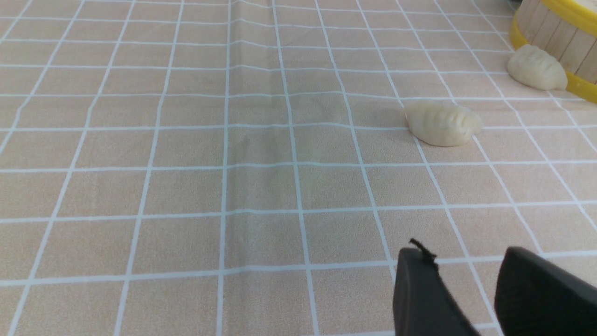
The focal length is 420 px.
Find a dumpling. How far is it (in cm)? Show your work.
Location: (535, 70)
Edges: (512, 56), (567, 84)
Size in the image = sqrt((567 - 512)^2 + (84 - 56)^2) = 62 px
Actual size: about 5.4 cm
Distance from the camera = focal length * actual size / size in the image = 420 * 5.4 / 62 = 36.6 cm
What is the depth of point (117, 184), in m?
0.266
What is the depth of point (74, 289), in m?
0.217
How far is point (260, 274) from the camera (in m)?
0.232
